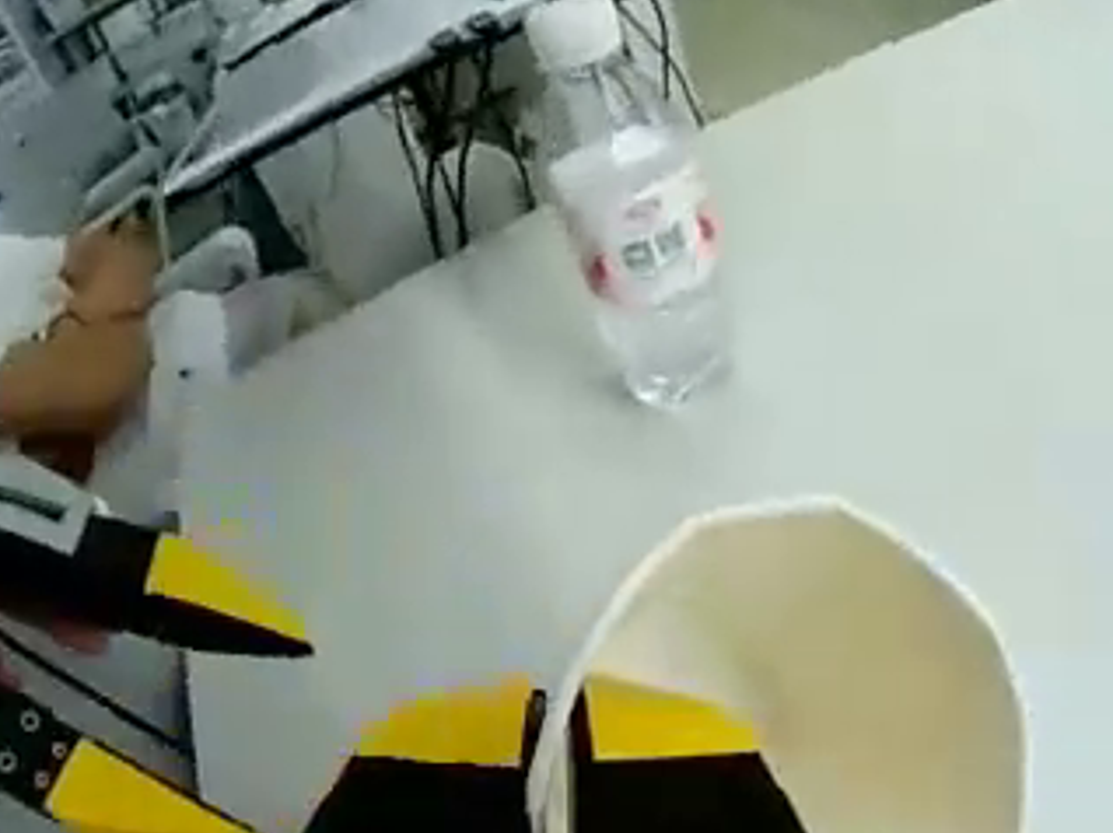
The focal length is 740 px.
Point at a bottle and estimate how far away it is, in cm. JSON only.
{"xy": [628, 194], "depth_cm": 25.2}
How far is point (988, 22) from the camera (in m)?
0.538
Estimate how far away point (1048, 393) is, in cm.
25.2
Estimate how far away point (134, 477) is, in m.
0.629
